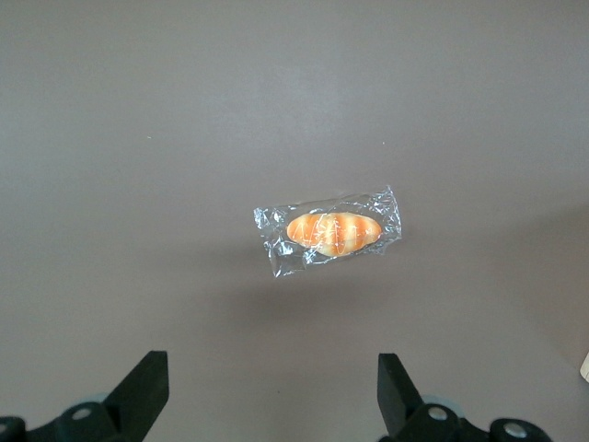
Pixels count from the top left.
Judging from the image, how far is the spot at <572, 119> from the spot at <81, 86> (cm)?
68.8 cm
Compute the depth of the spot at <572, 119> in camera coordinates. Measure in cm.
50.2 cm
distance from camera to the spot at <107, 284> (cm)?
53.2 cm
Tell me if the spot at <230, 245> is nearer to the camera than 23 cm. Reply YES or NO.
NO
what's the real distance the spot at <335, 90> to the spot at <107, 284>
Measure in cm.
43.6 cm
